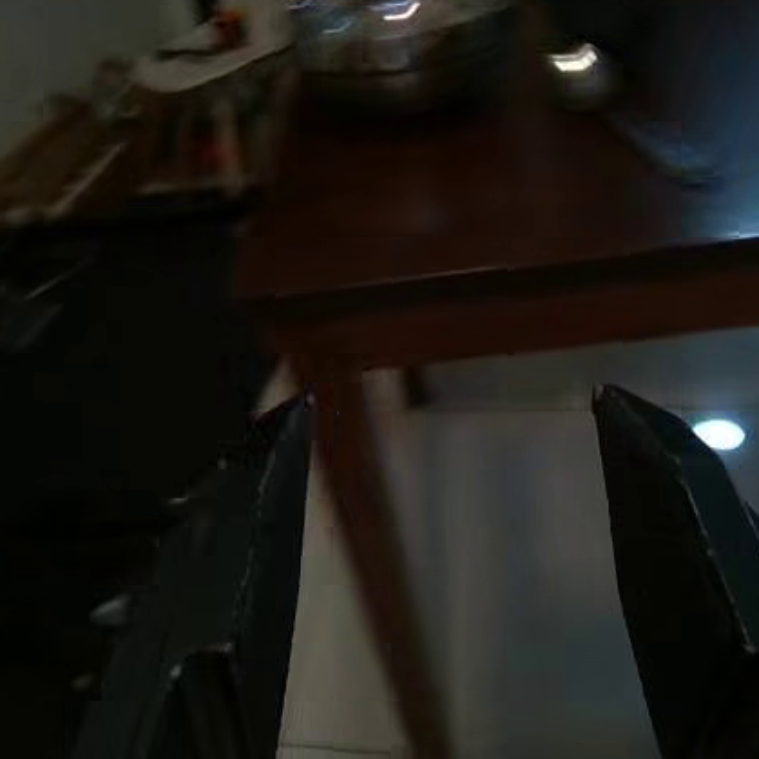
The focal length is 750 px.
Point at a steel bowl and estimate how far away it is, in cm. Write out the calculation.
Location: (410, 42)
Endpoints: (294, 40), (509, 40)
Size in pixels = 509 − 294 = 215 px
Actual size ≈ 15.1 cm
Depth = focal length × actual size ÷ size in pixels = 750 × 15.1 ÷ 215 = 52.7 cm
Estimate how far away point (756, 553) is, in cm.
7.5
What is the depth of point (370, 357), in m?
0.411
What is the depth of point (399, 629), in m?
0.605
